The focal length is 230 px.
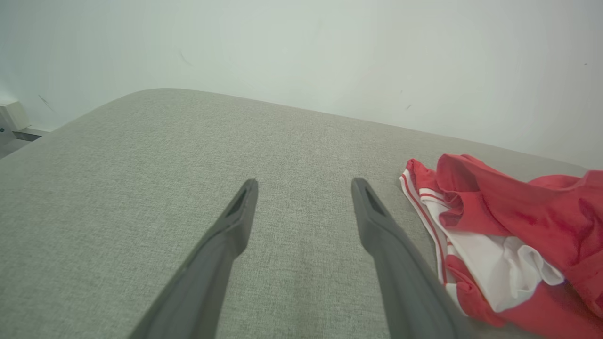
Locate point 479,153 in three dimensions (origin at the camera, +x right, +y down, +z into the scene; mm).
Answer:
(304, -45, 384)

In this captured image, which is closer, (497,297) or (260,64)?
(497,297)

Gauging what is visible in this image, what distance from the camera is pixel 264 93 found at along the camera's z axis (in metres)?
0.60

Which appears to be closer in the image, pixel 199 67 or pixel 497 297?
pixel 497 297

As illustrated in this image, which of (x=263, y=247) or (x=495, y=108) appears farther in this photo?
(x=495, y=108)

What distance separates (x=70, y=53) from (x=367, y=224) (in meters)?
0.86

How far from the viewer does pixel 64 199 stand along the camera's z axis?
0.636ft

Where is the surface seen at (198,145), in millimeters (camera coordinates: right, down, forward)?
(-125, -41, 275)

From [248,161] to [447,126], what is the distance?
23.51 inches

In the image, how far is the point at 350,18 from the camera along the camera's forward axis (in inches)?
19.45

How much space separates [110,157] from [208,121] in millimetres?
129

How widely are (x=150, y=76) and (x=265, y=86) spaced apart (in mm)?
308

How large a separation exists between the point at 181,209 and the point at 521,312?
0.27m

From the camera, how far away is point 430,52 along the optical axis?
0.52 metres

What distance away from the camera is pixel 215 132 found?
304 millimetres

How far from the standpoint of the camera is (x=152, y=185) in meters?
0.22

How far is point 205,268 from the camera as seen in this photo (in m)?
0.07

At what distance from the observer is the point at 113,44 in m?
0.55

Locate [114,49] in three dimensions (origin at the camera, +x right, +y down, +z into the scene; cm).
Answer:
(-47.4, -32.9, 55.3)

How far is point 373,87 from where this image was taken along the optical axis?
57.6cm

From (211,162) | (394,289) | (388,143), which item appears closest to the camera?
(394,289)

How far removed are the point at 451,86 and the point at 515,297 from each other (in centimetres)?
57.1

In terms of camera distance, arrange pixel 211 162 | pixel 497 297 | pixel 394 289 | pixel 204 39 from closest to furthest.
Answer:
pixel 394 289 < pixel 497 297 < pixel 211 162 < pixel 204 39
